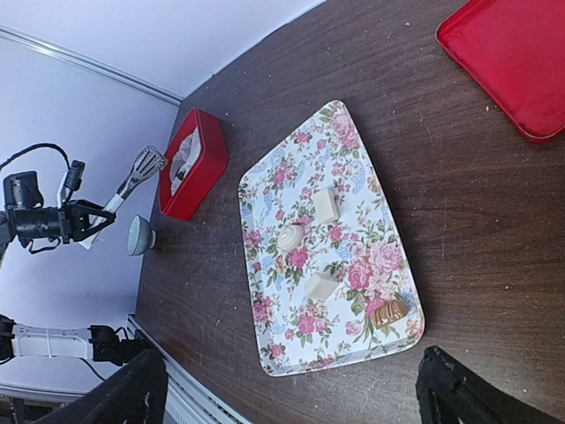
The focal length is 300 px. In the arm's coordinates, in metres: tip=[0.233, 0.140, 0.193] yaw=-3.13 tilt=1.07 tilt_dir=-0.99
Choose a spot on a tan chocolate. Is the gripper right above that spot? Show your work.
Tan chocolate: at (395, 309)
Going straight down, the gripper lands at: (447, 336)
Offset right in the picture ≈ -0.038 m
Offset up in the picture ≈ 0.029 m
Picture right, in the arm's axes = (cos(yaw), sin(yaw)) = (cos(-3.13), sin(-3.13)) = (-1.000, -0.012)
Picture up, in the arm's axes = (-sin(yaw), cos(yaw)) = (0.012, -1.000)
Move = offset right × picture right + offset up × picture up = -0.038 × (-1.000, -0.012) + 0.029 × (0.012, -1.000) = (0.038, -0.029) m
New position = tip + move = (0.233, 0.140) + (0.038, -0.029) = (0.271, 0.111) m
Length of the move = √(0.038² + (-0.029)²) = 0.048 m
Lined up (within 0.02 m)? 0.048 ≥ 0.02, so no
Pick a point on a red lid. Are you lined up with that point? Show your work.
Red lid: at (507, 41)
Going straight down, the gripper lands at: (447, 336)
Offset right in the picture ≈ 0.144 m
Offset up in the picture ≈ 0.252 m
Picture right, in the arm's axes = (cos(yaw), sin(yaw)) = (cos(-3.13), sin(-3.13)) = (-1.000, -0.012)
Picture up, in the arm's axes = (-sin(yaw), cos(yaw)) = (0.012, -1.000)
Move = offset right × picture right + offset up × picture up = 0.144 × (-1.000, -0.012) + 0.252 × (0.012, -1.000) = (-0.141, -0.254) m
New position = tip + move = (0.233, 0.140) + (-0.141, -0.254) = (0.092, -0.114) m
Length of the move = √((-0.141)² + (-0.254)²) = 0.291 m
Lined up (within 0.02 m)? 0.291 ≥ 0.02, so no
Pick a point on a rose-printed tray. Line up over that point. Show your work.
Rose-printed tray: at (305, 335)
Going straight down, the gripper lands at: (447, 336)
Offset right in the picture ≈ -0.158 m
Offset up in the picture ≈ 0.013 m
Picture right, in the arm's axes = (cos(yaw), sin(yaw)) = (cos(-3.13), sin(-3.13)) = (-1.000, -0.012)
Picture up, in the arm's axes = (-sin(yaw), cos(yaw)) = (0.012, -1.000)
Move = offset right × picture right + offset up × picture up = -0.158 × (-1.000, -0.012) + 0.013 × (0.012, -1.000) = (0.158, -0.011) m
New position = tip + move = (0.233, 0.140) + (0.158, -0.011) = (0.391, 0.129) m
Length of the move = √(0.158² + (-0.011)²) = 0.158 m
Lined up before moving (within 0.02 m)? 0.158 ≥ 0.02, so no
